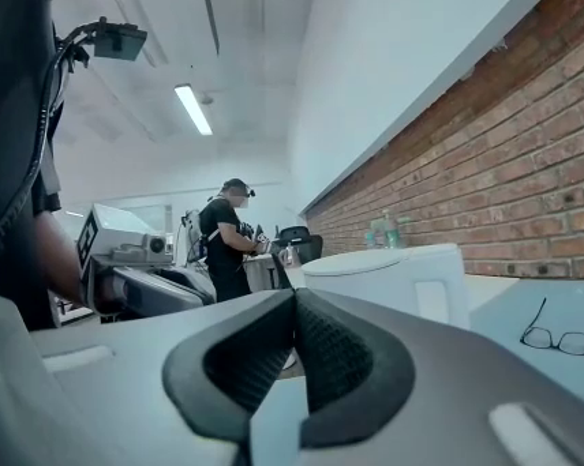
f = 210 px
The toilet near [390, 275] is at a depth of 20.4 centimetres.
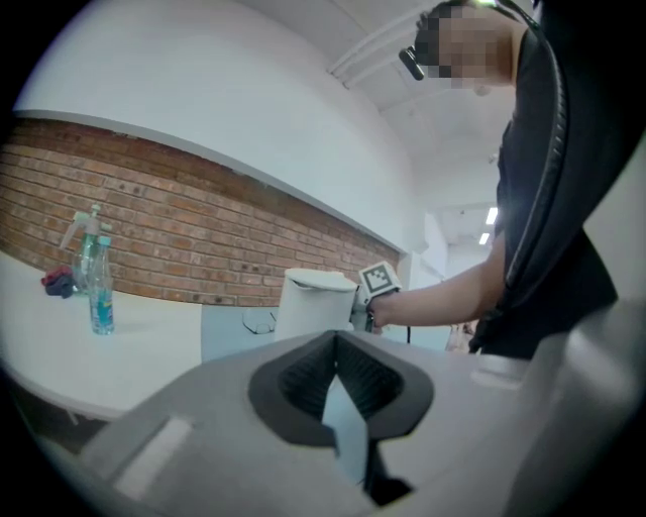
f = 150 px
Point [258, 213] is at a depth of 78.9 centimetres.
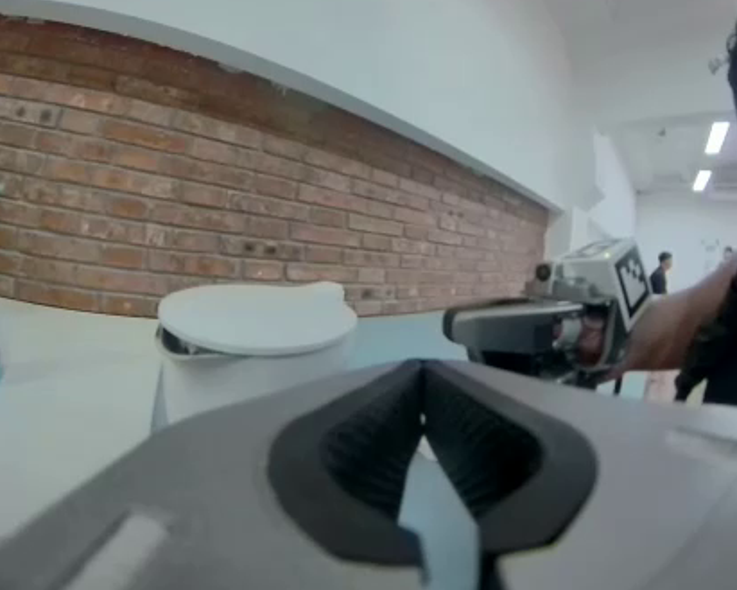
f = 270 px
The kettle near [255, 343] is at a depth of 13.2 centimetres.
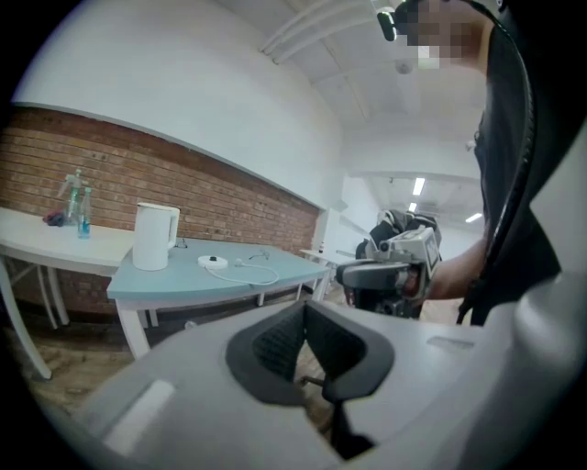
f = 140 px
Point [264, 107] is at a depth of 107.8 centimetres.
